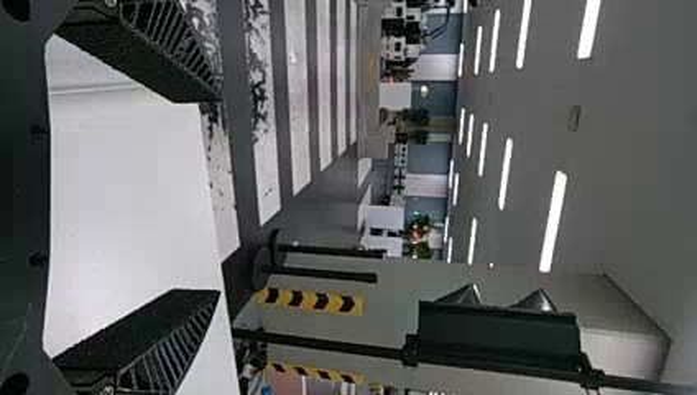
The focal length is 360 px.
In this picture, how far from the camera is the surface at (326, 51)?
approximately 419.1 cm
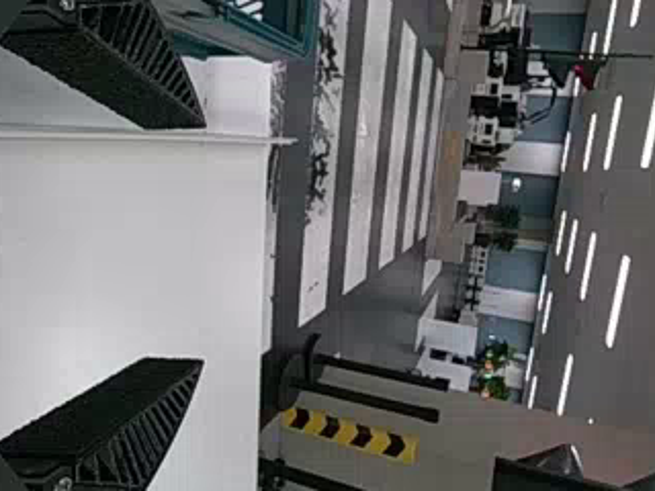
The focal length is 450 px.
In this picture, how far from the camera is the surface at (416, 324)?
approximately 683.1 cm
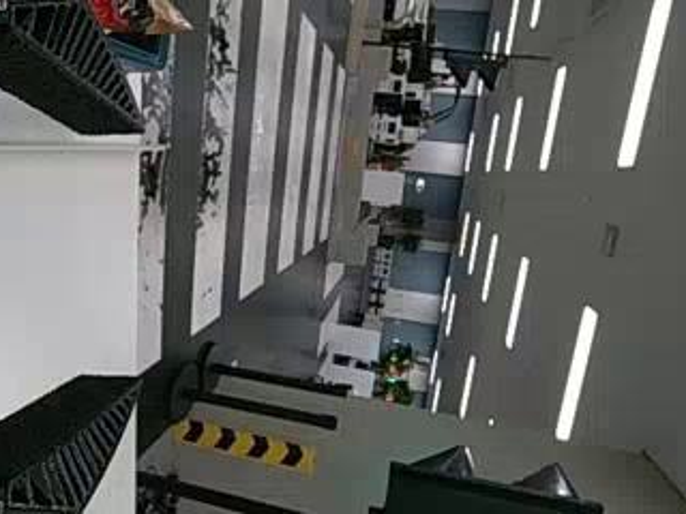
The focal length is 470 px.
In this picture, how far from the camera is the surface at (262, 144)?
approximately 331.3 cm
